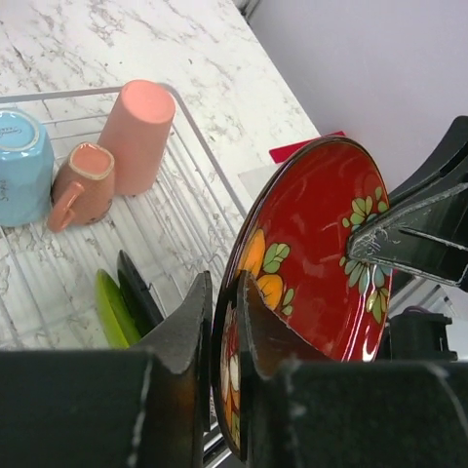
Width across the small salmon mug at (83, 189), please.
1: 6 cm 2: 3 cm

1: 6 cm

Between the dark red flowered plate at (332, 297) and the small salmon mug at (83, 189), how far is it?
1: 16 cm 2: 28 cm

2: 28 cm

